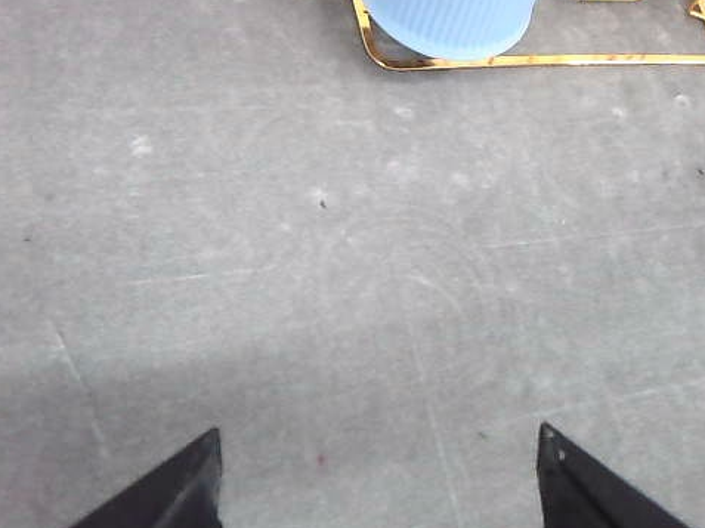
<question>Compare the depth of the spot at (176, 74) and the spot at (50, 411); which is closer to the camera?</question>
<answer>The spot at (50, 411)</answer>
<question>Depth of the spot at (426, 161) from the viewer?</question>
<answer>32.7 cm</answer>
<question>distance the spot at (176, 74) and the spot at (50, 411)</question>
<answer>15.8 cm</answer>
